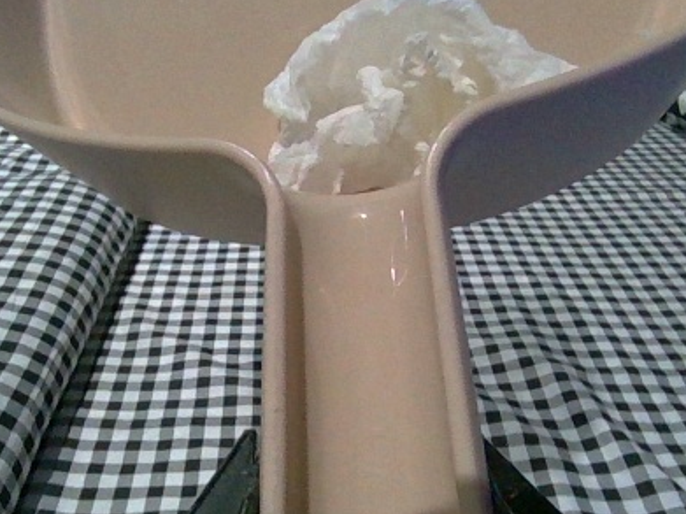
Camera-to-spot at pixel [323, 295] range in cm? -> 10.6 cm
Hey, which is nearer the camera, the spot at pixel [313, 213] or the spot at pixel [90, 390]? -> The spot at pixel [313, 213]
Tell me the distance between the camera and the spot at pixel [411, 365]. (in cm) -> 9.5 cm
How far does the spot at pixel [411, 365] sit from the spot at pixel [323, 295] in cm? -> 1.9 cm
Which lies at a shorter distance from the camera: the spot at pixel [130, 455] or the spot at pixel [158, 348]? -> The spot at pixel [130, 455]
